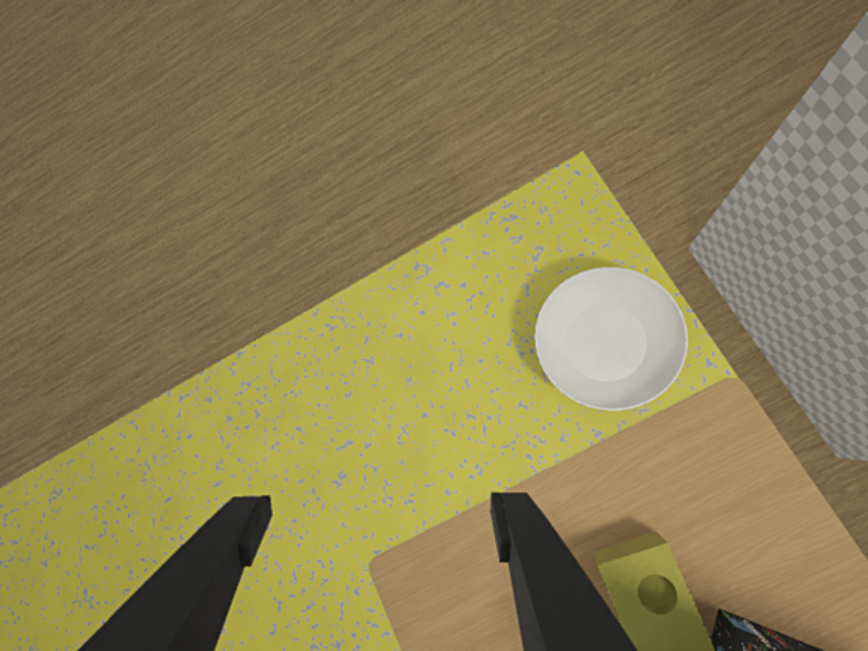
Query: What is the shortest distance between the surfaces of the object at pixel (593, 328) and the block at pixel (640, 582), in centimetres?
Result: 10.3
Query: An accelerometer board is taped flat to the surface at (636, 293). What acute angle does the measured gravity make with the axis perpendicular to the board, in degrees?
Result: 47
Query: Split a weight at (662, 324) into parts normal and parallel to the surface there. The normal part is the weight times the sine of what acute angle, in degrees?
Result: 44
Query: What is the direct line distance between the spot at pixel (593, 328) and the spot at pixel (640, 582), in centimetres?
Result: 21.0
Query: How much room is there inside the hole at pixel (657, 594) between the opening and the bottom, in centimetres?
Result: 1.4
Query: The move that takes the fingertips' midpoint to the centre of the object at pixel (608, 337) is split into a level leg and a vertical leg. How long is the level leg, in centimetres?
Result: 12.6
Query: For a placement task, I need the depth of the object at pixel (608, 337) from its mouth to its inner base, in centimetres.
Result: 3.0
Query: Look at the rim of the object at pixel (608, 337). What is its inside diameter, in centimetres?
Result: 12.0
